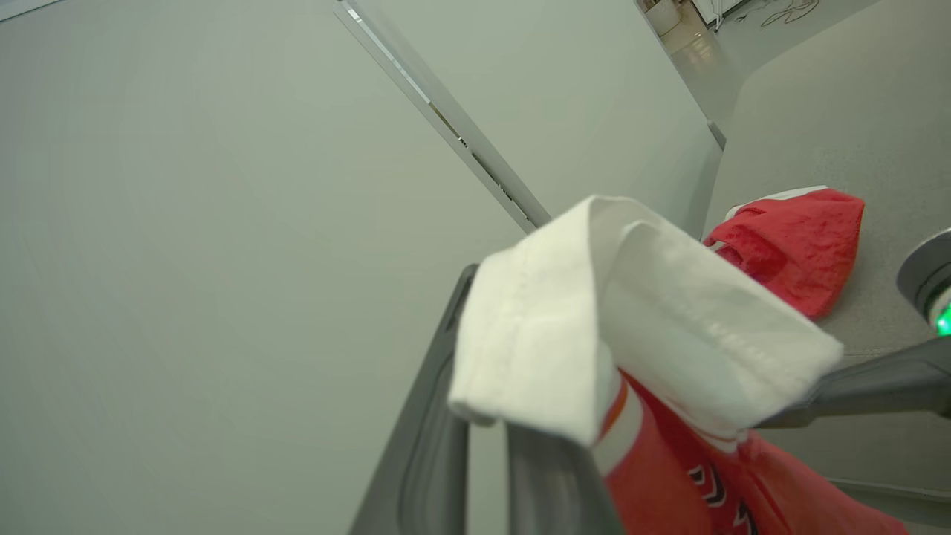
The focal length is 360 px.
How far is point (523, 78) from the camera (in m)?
0.83
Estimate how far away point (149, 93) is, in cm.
43.2
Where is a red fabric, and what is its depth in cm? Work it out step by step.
Location: (790, 238)
Edges: (754, 202), (851, 270)
Size in the image = sqrt((851 - 754)^2 + (270 - 202)^2) = 118 px
True size ≈ 13.0 cm
Distance from the camera = focal length * true size / size in the image = 360 * 13.0 / 118 = 39.7 cm
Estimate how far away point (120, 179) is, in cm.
40.0
